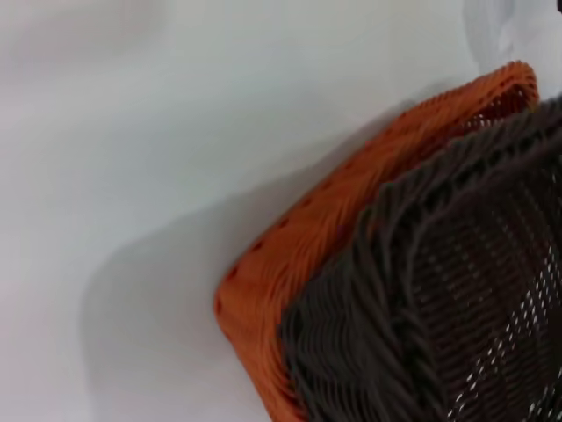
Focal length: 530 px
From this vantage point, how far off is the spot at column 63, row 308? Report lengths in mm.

Around 262 mm

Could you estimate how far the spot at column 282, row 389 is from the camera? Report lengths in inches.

Around 9.8 in

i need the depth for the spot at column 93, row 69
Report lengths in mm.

Around 251 mm

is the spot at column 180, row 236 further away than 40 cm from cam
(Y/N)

N

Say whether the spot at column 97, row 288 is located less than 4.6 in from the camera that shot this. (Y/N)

N

